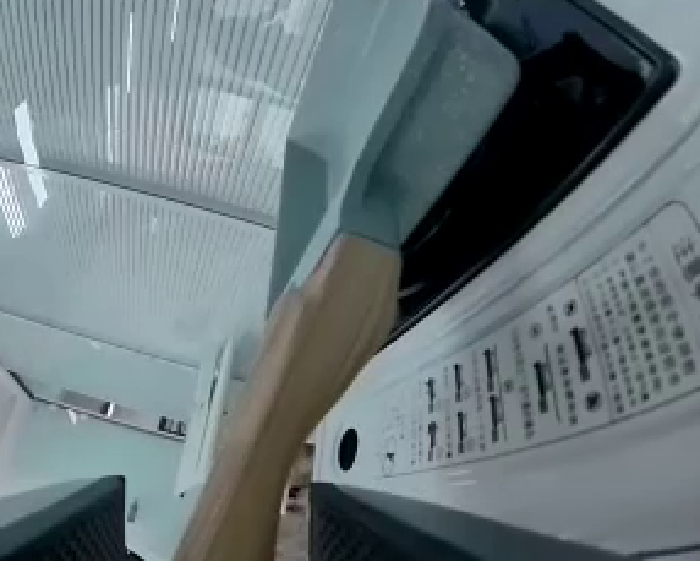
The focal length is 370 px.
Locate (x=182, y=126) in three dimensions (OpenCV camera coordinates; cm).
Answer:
(-35.8, -36.0, 74.8)

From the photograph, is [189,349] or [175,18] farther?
[189,349]

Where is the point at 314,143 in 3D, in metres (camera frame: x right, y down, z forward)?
(-0.025, -0.111, 0.294)

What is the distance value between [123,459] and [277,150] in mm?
3328

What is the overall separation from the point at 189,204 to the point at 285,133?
34.2 centimetres

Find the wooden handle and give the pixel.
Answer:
(250, 422)

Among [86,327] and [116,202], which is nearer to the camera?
[116,202]

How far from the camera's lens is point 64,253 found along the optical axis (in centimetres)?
102.9

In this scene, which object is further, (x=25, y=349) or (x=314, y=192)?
(x=25, y=349)

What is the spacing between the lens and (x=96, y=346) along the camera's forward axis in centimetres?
154.3

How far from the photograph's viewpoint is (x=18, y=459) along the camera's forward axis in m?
2.20

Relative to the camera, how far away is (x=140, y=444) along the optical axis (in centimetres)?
289.9

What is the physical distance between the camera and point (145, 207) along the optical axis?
0.91m

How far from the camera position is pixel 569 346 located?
0.330 ft

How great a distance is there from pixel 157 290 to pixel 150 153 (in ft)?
1.95

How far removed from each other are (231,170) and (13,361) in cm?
226.8

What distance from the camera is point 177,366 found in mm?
1682

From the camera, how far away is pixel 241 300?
49.91 inches
